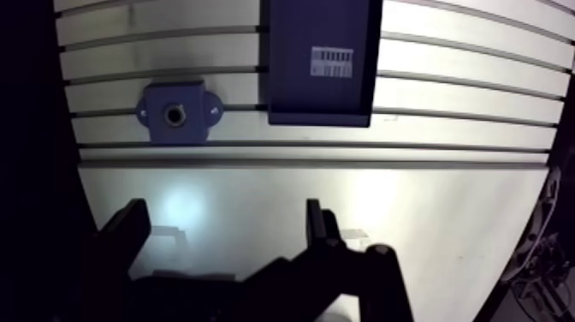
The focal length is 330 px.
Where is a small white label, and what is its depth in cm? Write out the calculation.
Position in the image: (332, 59)
Endpoints: (310, 61), (352, 63)
Size in the image = √((352 − 310)² + (63 − 61)²) = 42 px
Physical size ≈ 5.0 cm
Depth = focal length × physical size ÷ size in the image = 330 × 5.0 ÷ 42 = 39.3 cm
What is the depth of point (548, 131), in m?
0.43
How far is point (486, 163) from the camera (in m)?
0.45
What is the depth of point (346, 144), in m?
0.44
